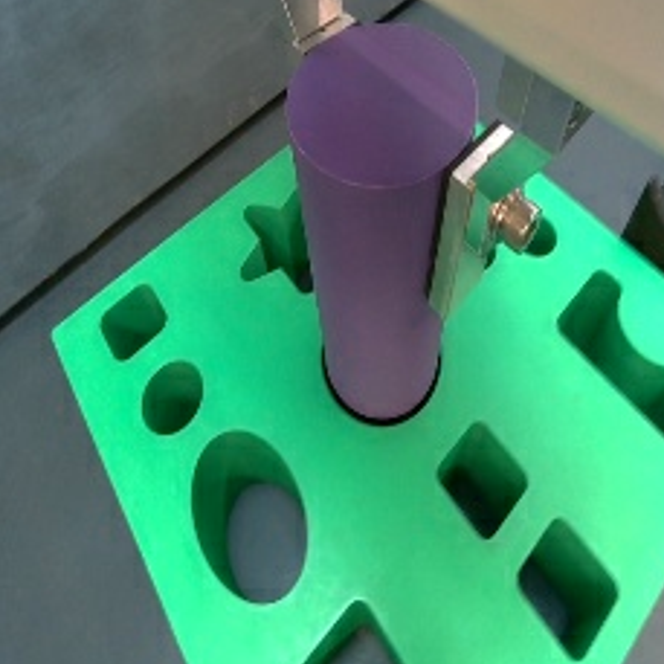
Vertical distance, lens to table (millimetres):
222
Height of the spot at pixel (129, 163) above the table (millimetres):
20
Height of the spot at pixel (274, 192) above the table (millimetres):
48
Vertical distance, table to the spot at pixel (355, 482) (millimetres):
49
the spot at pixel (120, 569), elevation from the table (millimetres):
0
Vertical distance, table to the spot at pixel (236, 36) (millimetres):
35
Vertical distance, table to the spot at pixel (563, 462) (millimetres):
49
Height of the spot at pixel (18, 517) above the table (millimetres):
0
